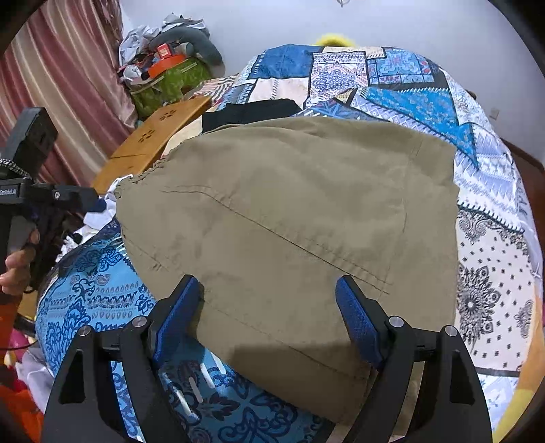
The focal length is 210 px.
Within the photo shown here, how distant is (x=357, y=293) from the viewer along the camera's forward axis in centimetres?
9.0

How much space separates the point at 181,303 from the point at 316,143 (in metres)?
0.19

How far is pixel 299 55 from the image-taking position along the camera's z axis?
1.627ft

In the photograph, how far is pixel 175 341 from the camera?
72mm

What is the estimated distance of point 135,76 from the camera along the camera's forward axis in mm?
1107

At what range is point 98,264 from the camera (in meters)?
0.14

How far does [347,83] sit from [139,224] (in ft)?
1.88

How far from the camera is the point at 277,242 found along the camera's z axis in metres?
0.13

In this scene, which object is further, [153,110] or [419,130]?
[153,110]

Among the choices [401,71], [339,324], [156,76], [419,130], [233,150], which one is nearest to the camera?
[339,324]

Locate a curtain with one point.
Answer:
(68, 85)

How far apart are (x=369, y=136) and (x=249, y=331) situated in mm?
238

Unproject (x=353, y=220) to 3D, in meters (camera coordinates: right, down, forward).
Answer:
(0.060, -0.003, 0.137)

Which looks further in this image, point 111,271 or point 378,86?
point 378,86

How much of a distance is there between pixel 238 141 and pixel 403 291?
0.19 m

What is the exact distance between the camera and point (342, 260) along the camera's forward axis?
120 mm

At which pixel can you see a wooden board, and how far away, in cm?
[153, 143], 55.3 cm

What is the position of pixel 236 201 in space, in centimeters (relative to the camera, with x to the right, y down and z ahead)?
(-2.2, -1.8, 15.3)

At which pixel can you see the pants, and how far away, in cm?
[300,211], 14.1 cm

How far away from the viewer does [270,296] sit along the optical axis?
0.363ft
